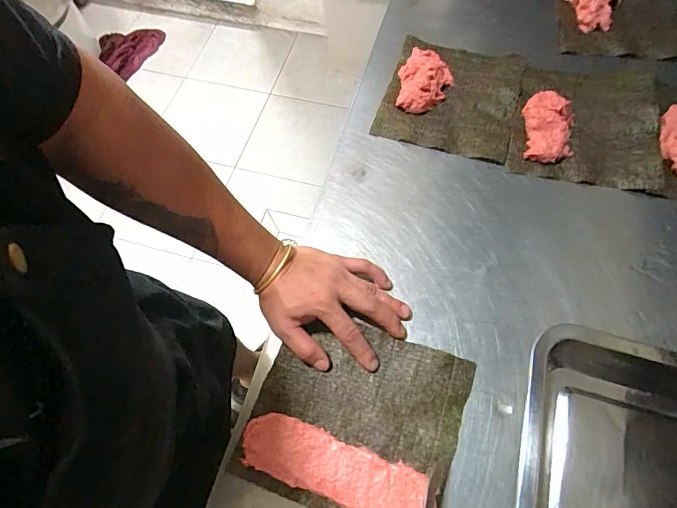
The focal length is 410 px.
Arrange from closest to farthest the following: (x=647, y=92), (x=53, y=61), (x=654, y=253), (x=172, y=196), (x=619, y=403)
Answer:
(x=53, y=61) < (x=172, y=196) < (x=619, y=403) < (x=654, y=253) < (x=647, y=92)

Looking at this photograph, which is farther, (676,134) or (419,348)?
(676,134)

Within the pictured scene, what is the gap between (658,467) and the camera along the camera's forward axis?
395 millimetres

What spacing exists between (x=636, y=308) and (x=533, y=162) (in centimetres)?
21.6

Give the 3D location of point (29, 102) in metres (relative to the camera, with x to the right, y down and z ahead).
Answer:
(-0.181, -0.089, 0.243)

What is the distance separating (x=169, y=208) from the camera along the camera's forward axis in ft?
1.19

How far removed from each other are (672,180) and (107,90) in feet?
2.06

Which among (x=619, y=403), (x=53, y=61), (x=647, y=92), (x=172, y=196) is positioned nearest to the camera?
(x=53, y=61)

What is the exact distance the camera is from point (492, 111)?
0.59 metres

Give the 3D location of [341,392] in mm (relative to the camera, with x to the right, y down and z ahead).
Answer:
(3, 145, 433)

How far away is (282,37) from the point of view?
1.85 meters

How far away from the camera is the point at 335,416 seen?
0.42 metres

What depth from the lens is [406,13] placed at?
2.359 feet

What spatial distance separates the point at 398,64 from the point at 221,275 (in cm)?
102.2

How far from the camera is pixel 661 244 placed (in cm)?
49.0

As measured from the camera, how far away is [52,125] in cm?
25.8

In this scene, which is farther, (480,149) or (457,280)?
(480,149)

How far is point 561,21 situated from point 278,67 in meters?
1.40

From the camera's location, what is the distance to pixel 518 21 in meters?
0.72

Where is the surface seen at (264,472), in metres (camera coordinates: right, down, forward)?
(-0.072, 0.213, 0.402)

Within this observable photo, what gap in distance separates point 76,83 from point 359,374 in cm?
35.2

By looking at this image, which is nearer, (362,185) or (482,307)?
(482,307)

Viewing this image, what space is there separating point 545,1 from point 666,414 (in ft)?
2.20
